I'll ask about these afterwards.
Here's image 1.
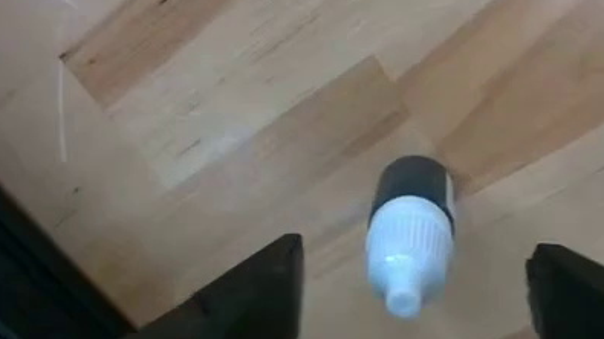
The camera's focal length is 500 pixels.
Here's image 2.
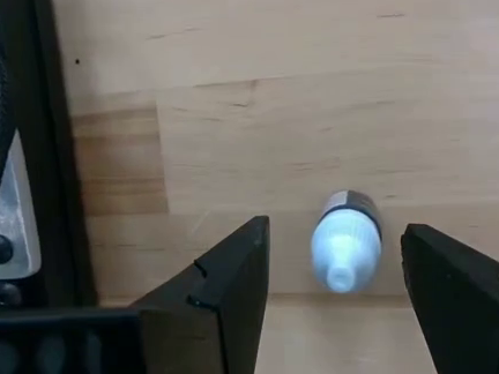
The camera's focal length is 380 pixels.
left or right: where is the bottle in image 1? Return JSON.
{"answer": "right"}
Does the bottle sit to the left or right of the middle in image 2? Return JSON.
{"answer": "right"}
